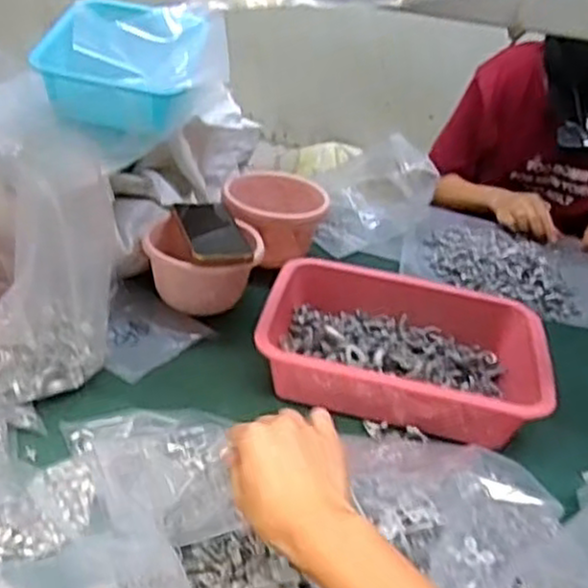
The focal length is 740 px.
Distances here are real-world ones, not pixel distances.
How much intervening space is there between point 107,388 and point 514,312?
1.607 feet

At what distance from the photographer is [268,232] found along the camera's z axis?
101.2 centimetres

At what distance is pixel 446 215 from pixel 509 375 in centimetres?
47.6

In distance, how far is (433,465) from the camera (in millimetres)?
669

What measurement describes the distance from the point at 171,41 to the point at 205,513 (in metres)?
0.735

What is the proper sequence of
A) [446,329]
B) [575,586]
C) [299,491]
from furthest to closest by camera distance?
1. [446,329]
2. [575,586]
3. [299,491]

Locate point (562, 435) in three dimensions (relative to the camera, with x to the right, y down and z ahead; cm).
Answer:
(30.5, 16.3, 87.1)

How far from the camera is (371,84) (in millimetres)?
2258

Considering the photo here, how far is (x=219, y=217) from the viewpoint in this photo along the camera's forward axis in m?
1.135

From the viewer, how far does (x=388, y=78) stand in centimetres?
223.7

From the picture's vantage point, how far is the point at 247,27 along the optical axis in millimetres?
2190

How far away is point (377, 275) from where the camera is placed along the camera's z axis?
3.082 ft

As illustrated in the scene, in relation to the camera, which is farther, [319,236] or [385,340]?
[319,236]

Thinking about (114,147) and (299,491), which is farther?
(114,147)

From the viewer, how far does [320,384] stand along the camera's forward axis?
2.586ft

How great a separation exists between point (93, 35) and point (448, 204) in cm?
67.7

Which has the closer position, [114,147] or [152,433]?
[152,433]

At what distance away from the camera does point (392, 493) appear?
2.014 ft

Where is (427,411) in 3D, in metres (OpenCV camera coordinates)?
(0.137, 0.123, 0.781)

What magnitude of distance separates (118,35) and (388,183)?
51.9 cm

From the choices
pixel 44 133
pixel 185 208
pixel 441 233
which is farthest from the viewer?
pixel 441 233

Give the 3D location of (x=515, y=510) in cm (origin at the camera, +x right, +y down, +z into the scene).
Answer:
(19.3, 19.1, 66.1)

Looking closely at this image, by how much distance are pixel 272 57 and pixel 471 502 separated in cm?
183.9
